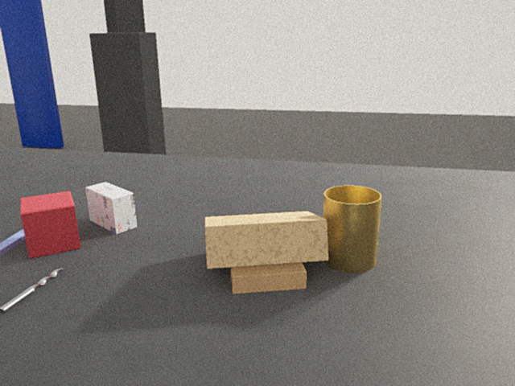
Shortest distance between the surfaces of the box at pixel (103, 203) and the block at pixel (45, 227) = 0.03 metres
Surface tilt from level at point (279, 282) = 90 degrees
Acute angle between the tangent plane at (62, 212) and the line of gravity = 0 degrees
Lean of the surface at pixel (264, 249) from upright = 16 degrees
